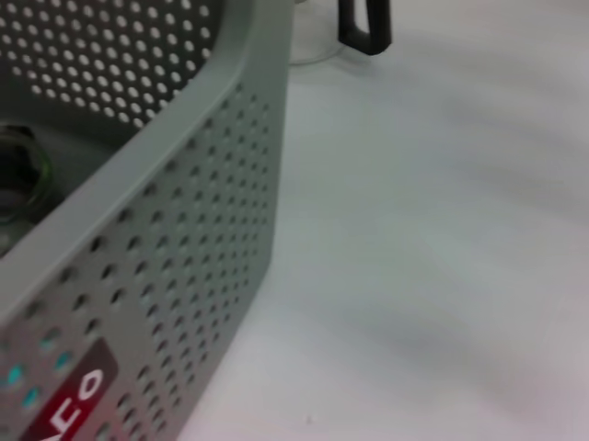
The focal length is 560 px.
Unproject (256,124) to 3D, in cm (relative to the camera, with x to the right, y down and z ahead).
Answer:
(-1.1, -3.6, 19.9)

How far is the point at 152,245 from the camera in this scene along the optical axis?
0.15 m

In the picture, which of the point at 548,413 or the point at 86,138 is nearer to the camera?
the point at 548,413

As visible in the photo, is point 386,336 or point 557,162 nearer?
point 386,336

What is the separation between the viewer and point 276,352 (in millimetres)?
271

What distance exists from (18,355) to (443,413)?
0.643 feet

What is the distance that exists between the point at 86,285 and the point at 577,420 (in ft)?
0.76

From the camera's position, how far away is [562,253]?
0.32 meters

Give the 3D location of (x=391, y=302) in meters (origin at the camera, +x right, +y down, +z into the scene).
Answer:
(0.054, 0.041, 0.294)

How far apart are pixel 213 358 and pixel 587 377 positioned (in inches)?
7.06

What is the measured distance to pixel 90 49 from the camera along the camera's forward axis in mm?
297

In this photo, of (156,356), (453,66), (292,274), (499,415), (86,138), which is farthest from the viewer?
(453,66)

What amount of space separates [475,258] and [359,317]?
0.264 feet

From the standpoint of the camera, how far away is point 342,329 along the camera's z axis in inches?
11.07

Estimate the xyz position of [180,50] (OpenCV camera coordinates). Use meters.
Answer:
(-0.052, -0.085, 0.273)

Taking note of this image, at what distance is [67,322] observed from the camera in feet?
0.42

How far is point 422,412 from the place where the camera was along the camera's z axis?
255 mm

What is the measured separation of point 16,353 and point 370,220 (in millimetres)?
242

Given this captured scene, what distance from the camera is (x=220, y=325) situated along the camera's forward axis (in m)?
0.23

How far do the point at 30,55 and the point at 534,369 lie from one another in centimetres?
31.3

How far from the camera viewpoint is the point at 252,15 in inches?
5.93

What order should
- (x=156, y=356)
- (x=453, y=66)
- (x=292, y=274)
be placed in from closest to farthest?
(x=156, y=356) → (x=292, y=274) → (x=453, y=66)
